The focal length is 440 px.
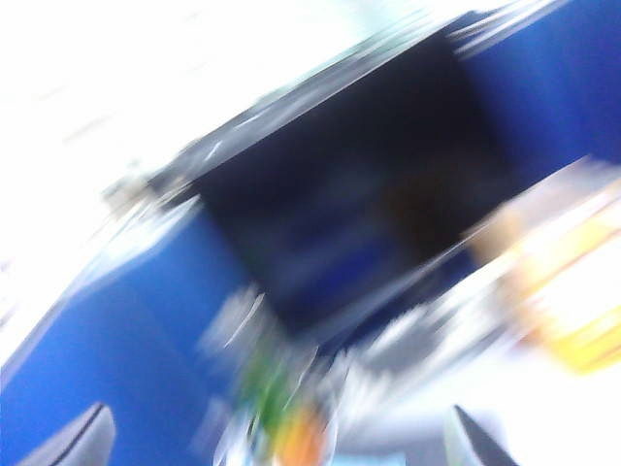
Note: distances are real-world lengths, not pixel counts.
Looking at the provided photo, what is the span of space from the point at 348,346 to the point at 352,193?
14.69 inches

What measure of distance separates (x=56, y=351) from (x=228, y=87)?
2.203 feet

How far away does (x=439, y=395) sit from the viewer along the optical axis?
29.99 inches

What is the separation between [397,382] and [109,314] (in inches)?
19.51

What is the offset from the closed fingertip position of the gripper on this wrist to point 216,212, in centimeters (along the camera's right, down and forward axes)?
(-14.7, -7.2, 58.2)

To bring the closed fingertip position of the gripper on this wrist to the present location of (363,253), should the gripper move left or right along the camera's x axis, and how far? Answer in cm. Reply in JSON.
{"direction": "right", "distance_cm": 8.7}

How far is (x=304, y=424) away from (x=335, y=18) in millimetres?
887

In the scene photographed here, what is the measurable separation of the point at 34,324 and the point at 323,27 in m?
0.86

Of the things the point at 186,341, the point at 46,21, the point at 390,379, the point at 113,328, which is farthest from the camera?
the point at 46,21

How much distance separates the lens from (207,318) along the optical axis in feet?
2.41

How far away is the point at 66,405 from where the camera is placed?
0.55 m

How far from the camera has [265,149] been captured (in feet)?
2.22

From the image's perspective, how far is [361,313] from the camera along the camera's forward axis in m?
0.78

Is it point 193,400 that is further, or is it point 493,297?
point 493,297

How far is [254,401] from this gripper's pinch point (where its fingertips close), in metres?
0.65

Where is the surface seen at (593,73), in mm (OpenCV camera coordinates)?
(594, -348, 956)

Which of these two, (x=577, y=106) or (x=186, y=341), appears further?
(x=577, y=106)

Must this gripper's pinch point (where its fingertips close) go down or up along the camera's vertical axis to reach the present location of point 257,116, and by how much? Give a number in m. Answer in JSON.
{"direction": "up", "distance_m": 0.221}

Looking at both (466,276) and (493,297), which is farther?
(466,276)

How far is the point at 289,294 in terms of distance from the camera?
73.8cm

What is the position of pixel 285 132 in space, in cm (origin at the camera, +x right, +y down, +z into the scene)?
(-5.1, -15.7, 68.1)

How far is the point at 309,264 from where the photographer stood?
0.74m

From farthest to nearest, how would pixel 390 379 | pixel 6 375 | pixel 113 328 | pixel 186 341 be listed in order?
pixel 390 379 → pixel 186 341 → pixel 113 328 → pixel 6 375

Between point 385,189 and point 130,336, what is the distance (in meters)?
0.47

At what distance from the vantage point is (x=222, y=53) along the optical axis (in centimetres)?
101.0

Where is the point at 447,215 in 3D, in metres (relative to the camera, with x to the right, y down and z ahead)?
(0.231, -0.034, 0.790)

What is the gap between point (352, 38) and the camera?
41.86 inches
